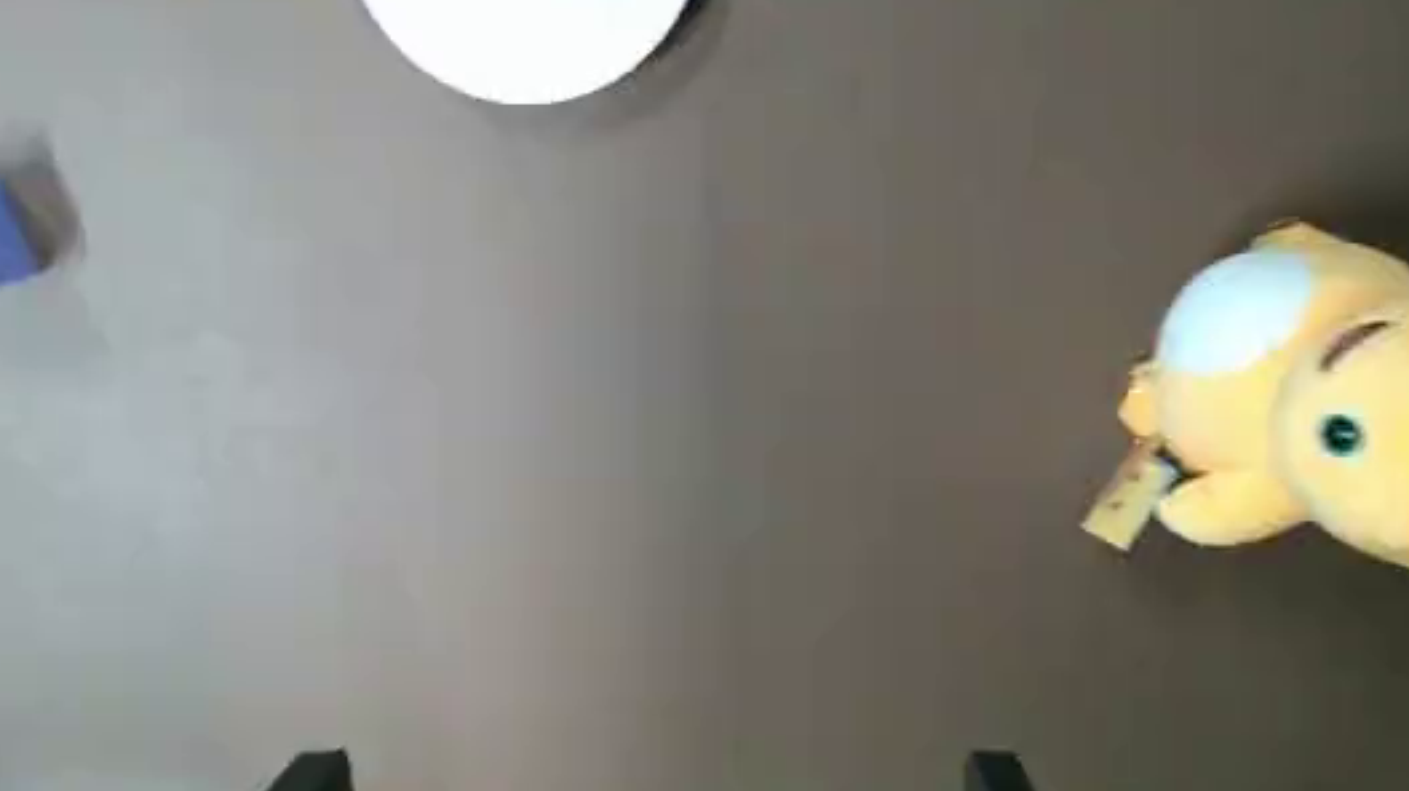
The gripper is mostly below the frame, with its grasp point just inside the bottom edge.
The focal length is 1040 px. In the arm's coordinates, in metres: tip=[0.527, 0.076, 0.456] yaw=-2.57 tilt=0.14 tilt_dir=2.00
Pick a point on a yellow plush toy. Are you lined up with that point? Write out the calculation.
Yellow plush toy: at (1330, 386)
Spot straight below the gripper: (728, 294)
Gap right in the picture ≈ 0.248 m
Gap up in the picture ≈ -0.012 m
Picture right, in the arm's axes = (cos(yaw), sin(yaw)) = (cos(-2.57), sin(-2.57)) = (-0.841, -0.541)
Picture up, in the arm's axes = (-sin(yaw), cos(yaw)) = (0.541, -0.841)
Move = gap right × picture right + gap up × picture up = 0.248 × (-0.841, -0.541) + (-0.012) × (0.541, -0.841) = (-0.215, -0.124) m
New position = tip + move = (0.527, 0.076) + (-0.215, -0.124) = (0.312, -0.048) m
Distance to move = √((-0.215)² + (-0.124)²) = 0.248 m
Lined up (within 0.02 m)? 0.248 ≥ 0.02, so no
